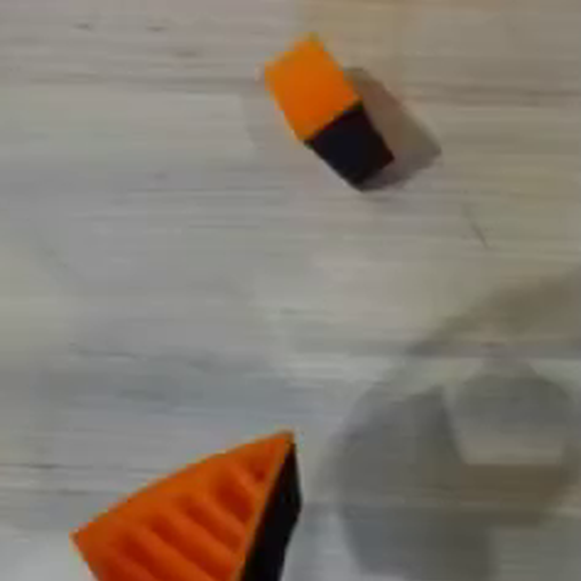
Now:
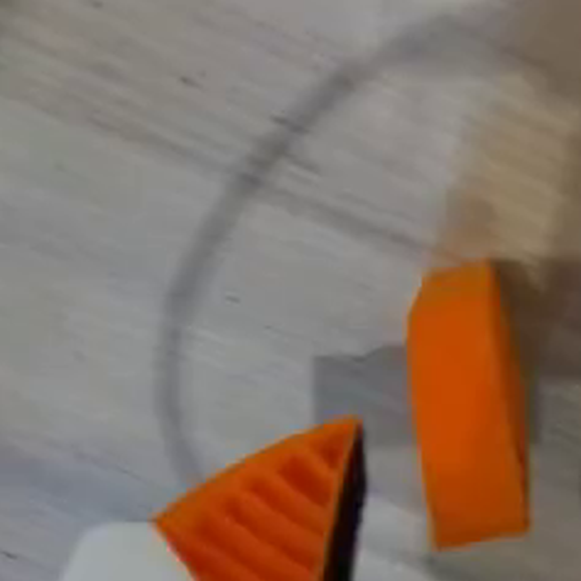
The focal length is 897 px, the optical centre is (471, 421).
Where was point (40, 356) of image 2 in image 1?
[32, 277]
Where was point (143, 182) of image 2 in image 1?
[74, 112]
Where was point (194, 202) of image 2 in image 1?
[114, 112]
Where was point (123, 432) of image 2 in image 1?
[110, 318]
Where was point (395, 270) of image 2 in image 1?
[273, 108]
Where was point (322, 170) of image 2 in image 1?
[196, 54]
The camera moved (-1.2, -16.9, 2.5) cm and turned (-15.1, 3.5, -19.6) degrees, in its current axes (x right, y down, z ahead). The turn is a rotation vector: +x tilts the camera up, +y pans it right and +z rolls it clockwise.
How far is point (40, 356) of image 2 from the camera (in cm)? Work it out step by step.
Same point in image 1: (32, 277)
Lens distortion: small
With the camera's turn undone = (32, 277) rotated by (15.1, -3.5, 19.6) degrees = (39, -164)
Shift in y = -164 - 356 = -520 px
Pixels from centre = -164 - 421 = -585 px
Depth = (focal length · move down - pixels from centre · move ahead) / shift = (897 · (-16.9) - (-585) · 2.5) / (-520) = (-15159.3 - (-1462.5)) / (-520) = -13696.8 / (-520) = 26.3 cm
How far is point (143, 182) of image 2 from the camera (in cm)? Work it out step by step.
Same point in image 1: (74, 112)
Lens distortion: small
With the camera's turn undone = (74, 112) rotated by (15.1, -3.5, 19.6) degrees = (133, -355)
Shift in y = -355 - 182 = -537 px
Pixels from centre = -355 - 421 = -776 px
Depth = (focal length · move down - pixels from centre · move ahead) / shift = (897 · (-16.9) - (-776) · 2.5) / (-537) = (-15159.3 - (-1940)) / (-537) = -13219.3 / (-537) = 24.6 cm
